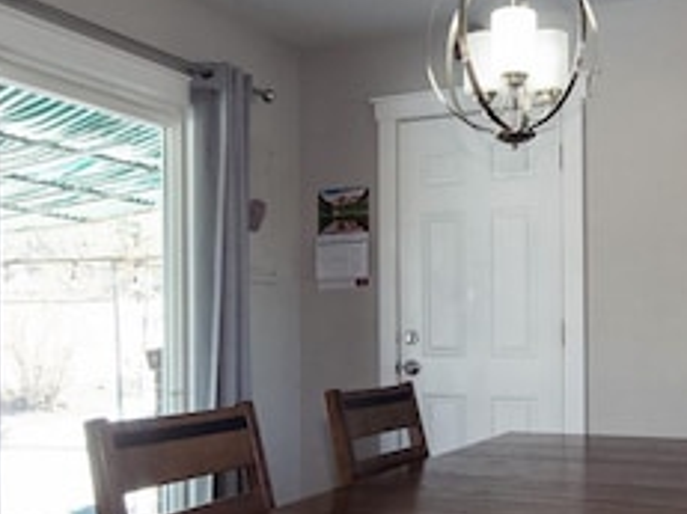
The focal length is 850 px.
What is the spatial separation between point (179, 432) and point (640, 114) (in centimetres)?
247

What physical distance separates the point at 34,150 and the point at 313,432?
1.76 metres

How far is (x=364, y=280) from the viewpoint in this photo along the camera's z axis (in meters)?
3.94

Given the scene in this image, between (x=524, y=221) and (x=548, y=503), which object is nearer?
(x=548, y=503)

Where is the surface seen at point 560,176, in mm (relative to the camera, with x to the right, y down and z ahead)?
(916, -329, 3459)

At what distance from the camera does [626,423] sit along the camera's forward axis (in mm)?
3221

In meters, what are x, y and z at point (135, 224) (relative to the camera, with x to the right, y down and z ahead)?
(-0.79, -0.12, 3.43)

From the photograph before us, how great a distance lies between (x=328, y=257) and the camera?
13.3 ft

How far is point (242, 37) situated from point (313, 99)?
1.59ft

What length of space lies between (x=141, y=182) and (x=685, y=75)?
2176 mm

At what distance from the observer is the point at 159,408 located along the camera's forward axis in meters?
3.37

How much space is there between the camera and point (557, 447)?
2.20 meters

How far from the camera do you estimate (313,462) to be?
398cm

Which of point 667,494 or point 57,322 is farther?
point 57,322

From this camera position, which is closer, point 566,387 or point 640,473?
point 640,473

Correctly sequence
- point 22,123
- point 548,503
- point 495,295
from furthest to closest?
point 495,295
point 22,123
point 548,503

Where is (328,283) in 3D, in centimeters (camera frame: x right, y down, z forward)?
(-5, 14, 405)

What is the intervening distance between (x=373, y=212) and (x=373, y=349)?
0.63 meters

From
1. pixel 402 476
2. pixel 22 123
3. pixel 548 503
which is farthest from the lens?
pixel 22 123

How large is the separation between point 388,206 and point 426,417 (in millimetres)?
976

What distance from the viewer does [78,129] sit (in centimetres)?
327

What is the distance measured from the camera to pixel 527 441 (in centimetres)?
232

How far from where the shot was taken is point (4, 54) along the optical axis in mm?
2834
